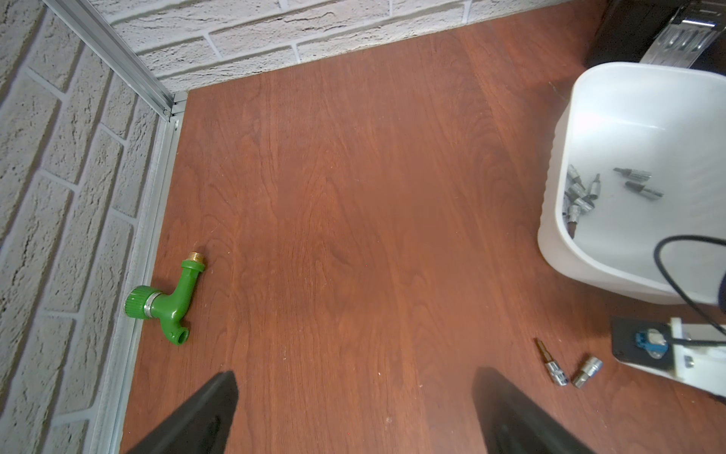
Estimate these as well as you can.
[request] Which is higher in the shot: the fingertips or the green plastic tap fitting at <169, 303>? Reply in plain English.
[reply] The green plastic tap fitting at <169, 303> is higher in the shot.
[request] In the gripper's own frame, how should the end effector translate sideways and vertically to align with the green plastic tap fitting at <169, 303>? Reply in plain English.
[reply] You'd move 23.6 centimeters left and 13.0 centimeters down.
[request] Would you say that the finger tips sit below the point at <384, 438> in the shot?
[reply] No.
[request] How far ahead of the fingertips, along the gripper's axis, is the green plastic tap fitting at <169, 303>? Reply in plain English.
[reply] 18.4 centimeters forward.
